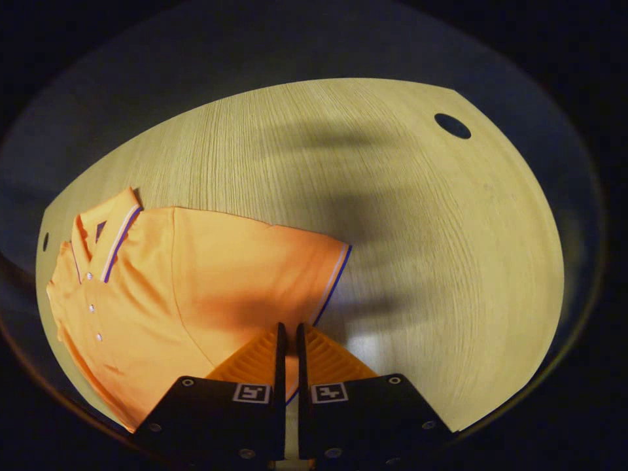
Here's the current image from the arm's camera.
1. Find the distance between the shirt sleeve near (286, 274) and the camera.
151 mm
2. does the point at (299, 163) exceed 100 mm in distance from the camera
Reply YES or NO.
YES
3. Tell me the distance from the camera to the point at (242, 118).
192 mm
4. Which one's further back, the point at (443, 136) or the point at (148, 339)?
The point at (443, 136)
